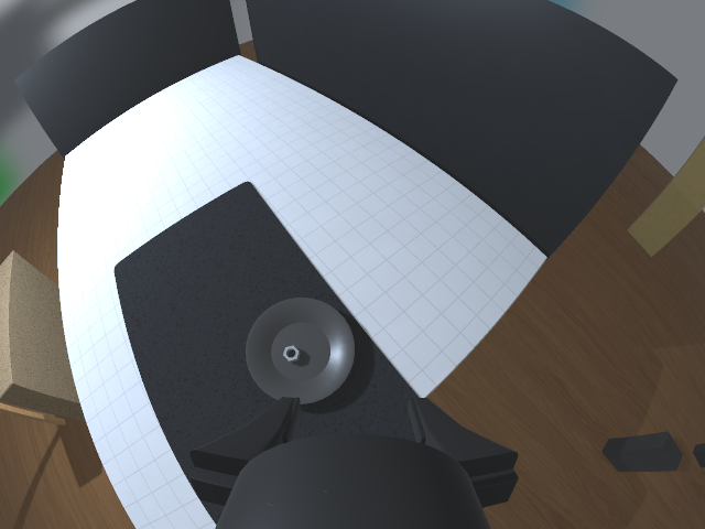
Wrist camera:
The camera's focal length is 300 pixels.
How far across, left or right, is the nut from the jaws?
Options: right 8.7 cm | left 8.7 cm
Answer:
left 8.7 cm
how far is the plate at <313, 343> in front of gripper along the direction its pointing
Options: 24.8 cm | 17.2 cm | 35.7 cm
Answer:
24.8 cm
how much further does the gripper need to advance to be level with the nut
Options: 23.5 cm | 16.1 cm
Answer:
23.5 cm
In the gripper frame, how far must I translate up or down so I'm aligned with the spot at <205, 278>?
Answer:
Up 0.6 cm
